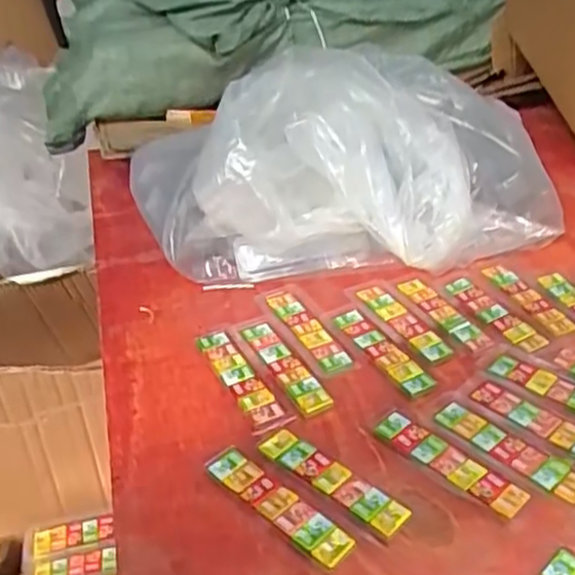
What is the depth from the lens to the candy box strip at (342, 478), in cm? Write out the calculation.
Edge pixels: (268, 436), (400, 528)
True size across the line of sight ≈ 11.1 cm
Apparent size = √((400 − 268)² + (528 − 436)²) = 161 px
Focal length ≈ 720 px
Depth = focal length × true size / apparent size = 720 × 11.1 / 161 = 49.6 cm
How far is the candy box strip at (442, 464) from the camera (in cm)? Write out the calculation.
Edge pixels: (380, 420), (521, 508)
True size across the line of sight ≈ 11.7 cm
Apparent size = √((521 − 380)² + (508 − 420)²) = 166 px
Depth = focal length × true size / apparent size = 720 × 11.7 / 166 = 50.7 cm
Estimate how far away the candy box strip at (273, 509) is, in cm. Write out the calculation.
Edge pixels: (216, 456), (344, 558)
True size across the line of sight ≈ 10.9 cm
Apparent size = √((344 − 216)² + (558 − 456)²) = 164 px
Depth = focal length × true size / apparent size = 720 × 10.9 / 164 = 47.9 cm
